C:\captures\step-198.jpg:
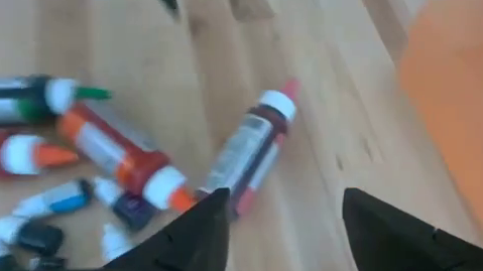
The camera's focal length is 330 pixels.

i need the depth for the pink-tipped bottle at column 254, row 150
Around 220 mm.
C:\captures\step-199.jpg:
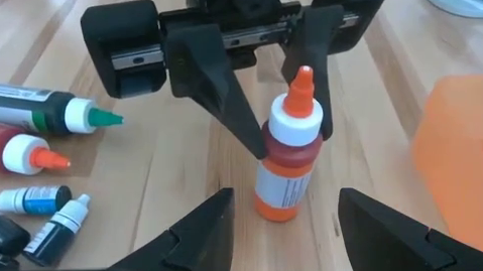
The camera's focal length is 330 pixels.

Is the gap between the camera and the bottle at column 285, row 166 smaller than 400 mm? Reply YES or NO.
YES.
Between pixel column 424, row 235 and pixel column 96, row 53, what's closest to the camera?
It's pixel column 424, row 235.
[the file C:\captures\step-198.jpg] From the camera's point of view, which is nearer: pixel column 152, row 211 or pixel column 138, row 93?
Pixel column 152, row 211 is closer.
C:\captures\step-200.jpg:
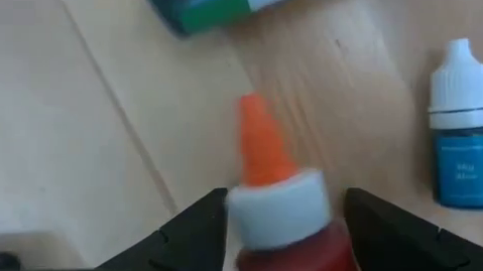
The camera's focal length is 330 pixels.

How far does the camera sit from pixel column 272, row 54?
I'd estimate 106 mm.
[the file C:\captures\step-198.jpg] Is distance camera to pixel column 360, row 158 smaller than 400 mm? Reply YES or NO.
YES.
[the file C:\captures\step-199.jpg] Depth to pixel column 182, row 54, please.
It's 184 mm away.
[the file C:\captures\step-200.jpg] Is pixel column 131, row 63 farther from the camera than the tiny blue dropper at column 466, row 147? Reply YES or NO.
YES.
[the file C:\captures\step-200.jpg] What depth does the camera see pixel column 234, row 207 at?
That's 90 mm.
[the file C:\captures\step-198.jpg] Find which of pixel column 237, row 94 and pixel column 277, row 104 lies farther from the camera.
That's pixel column 237, row 94.
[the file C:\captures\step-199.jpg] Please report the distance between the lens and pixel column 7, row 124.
That's 258 mm.
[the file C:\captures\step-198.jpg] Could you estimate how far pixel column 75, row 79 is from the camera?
Estimated at 283 mm.
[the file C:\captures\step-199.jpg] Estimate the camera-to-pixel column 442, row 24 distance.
421 mm, roughly.
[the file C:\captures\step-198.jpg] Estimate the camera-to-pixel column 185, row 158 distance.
The depth is 253 mm.
